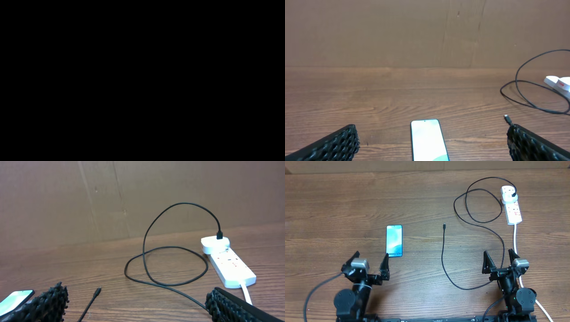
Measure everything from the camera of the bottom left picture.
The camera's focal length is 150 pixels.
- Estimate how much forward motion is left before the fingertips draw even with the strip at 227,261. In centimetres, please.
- About 22.9 centimetres, forward only.
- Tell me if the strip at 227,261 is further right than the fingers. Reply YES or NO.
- YES
